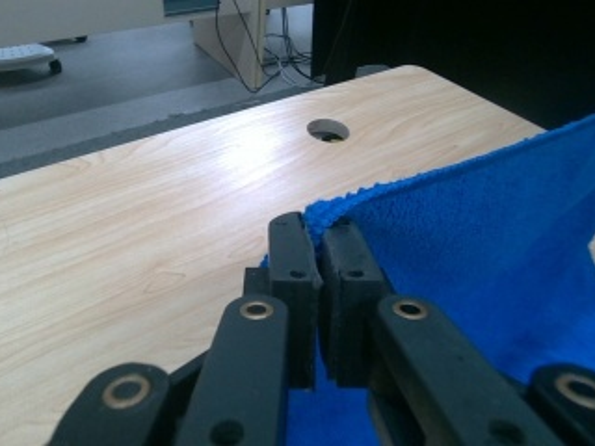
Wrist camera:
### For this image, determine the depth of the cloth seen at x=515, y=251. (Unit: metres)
About 0.201m.

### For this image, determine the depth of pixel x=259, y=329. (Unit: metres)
About 0.066m.

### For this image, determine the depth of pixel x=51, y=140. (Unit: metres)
About 1.315m.

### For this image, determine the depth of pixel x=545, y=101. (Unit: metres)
About 1.201m.

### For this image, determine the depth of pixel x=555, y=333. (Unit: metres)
About 0.284m.

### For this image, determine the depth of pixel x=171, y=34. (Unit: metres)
About 2.040m.

